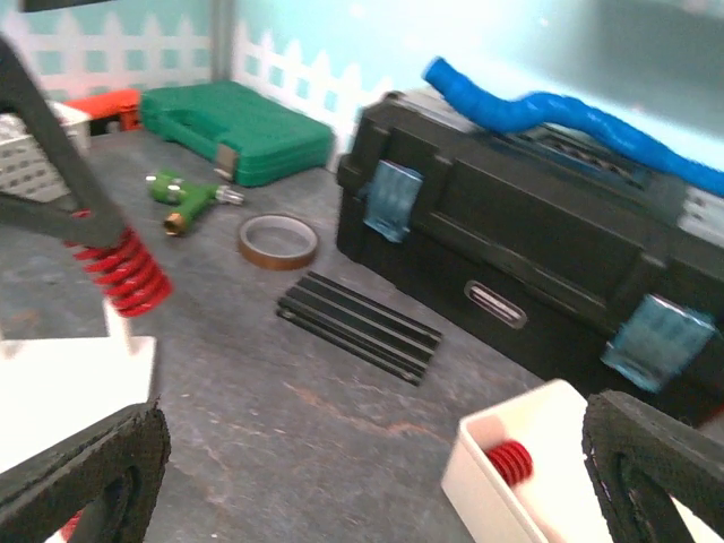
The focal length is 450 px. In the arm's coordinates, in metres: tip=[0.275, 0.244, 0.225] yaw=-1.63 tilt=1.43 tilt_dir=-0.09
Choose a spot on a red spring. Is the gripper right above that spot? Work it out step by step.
Red spring: pixel (125, 270)
Spot straight below the gripper: below the picture
Offset right in the picture ~ -0.096 m
Offset up in the picture ~ 0.110 m
Picture right, in the arm's axes = (cos(yaw), sin(yaw)) = (cos(-1.63), sin(-1.63)) = (-0.059, -0.998)
Picture up, in the arm's axes = (-sin(yaw), cos(yaw)) = (0.998, -0.059)
Move = offset right * picture right + offset up * picture up = -0.096 * (-0.059, -0.998) + 0.110 * (0.998, -0.059) = (0.115, 0.089) m
Target = tip + move = (0.275, 0.244) + (0.115, 0.089) = (0.390, 0.333) m
Distance to move = sqrt(0.115**2 + 0.089**2) = 0.145 m
Lined up (within 0.02 m)? 0.145 >= 0.02, so no
